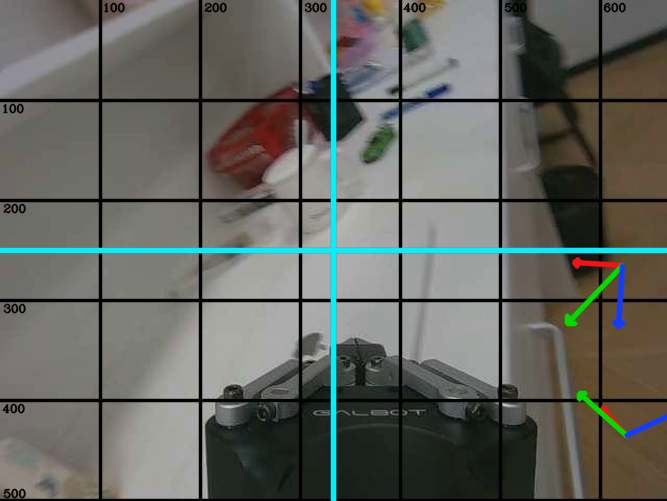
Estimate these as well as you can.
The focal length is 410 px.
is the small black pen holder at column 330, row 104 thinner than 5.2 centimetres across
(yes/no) No
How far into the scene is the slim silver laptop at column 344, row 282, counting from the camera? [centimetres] Approx. 44.0 centimetres
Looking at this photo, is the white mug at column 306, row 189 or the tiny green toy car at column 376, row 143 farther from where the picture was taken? The tiny green toy car
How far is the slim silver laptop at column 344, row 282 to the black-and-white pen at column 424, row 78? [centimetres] Approx. 55.9 centimetres
